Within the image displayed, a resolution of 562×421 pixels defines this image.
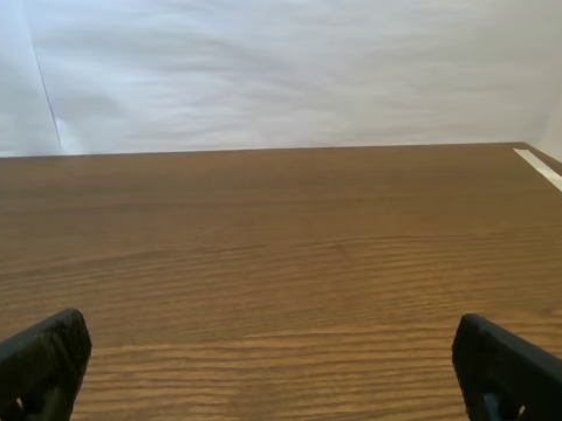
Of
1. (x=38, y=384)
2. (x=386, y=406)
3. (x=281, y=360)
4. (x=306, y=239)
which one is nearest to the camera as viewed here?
(x=38, y=384)

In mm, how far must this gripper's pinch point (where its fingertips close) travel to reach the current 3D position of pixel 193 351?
227

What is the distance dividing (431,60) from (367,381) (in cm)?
51.7

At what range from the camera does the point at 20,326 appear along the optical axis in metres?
0.312

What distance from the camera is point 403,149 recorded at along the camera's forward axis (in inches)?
26.61

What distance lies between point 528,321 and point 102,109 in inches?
23.39

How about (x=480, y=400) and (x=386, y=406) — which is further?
(x=386, y=406)

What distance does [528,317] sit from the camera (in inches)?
13.79

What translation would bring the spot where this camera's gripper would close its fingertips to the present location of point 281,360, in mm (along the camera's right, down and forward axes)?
(3, 86, 199)

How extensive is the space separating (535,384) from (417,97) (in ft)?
2.086

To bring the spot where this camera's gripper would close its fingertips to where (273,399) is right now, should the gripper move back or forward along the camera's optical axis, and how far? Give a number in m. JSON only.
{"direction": "forward", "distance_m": 0.171}

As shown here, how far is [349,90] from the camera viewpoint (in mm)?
614

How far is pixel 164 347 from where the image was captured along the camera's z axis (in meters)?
0.301

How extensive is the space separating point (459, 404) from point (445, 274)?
0.482 ft

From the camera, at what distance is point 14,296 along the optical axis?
13.35 inches

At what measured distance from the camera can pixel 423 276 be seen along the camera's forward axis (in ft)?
1.280

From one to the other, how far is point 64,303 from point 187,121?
349 millimetres

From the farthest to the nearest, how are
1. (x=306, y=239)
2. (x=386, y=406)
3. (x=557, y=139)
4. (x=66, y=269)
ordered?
(x=557, y=139) > (x=306, y=239) > (x=66, y=269) > (x=386, y=406)

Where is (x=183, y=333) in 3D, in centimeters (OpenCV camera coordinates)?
(-8.2, 10.3, 31.5)

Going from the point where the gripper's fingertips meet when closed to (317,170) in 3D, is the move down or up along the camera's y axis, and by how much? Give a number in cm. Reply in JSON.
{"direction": "up", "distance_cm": 9.3}

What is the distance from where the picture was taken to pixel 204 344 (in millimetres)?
307

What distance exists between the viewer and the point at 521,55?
2.070ft

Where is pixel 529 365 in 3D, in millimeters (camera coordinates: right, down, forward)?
(46, 29, 72)

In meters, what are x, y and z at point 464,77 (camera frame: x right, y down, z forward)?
(0.299, -0.217, 0.635)

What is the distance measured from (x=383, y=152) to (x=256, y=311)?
1.384 feet

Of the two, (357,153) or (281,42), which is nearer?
(281,42)
